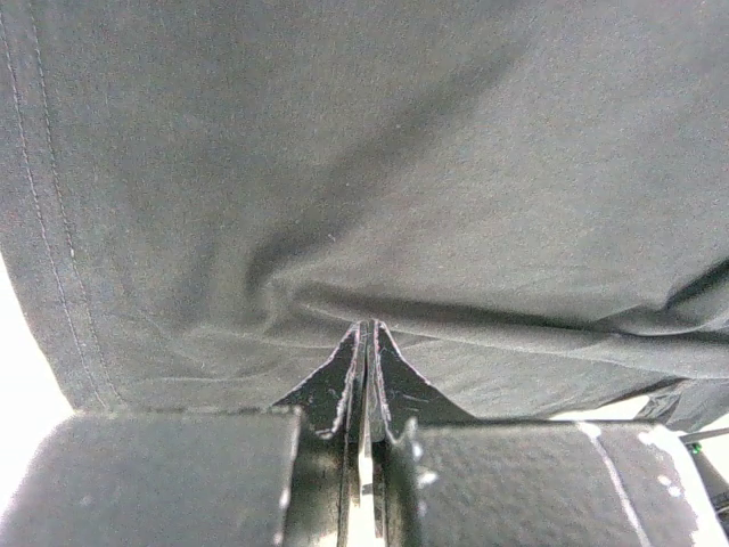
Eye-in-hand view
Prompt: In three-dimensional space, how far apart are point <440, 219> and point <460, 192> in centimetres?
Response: 1.5 centimetres.

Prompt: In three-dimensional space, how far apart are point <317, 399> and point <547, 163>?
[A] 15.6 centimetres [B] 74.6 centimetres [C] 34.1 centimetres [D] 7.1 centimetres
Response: A

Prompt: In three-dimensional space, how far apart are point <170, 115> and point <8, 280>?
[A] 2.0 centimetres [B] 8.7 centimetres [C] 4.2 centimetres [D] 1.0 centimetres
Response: B

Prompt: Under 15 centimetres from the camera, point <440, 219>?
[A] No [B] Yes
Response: A

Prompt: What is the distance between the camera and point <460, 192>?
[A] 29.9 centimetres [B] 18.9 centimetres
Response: B

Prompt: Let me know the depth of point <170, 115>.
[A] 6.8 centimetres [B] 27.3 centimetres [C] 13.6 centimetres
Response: C

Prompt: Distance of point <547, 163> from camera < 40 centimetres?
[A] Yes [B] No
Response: A

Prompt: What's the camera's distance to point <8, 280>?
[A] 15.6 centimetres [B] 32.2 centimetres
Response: A

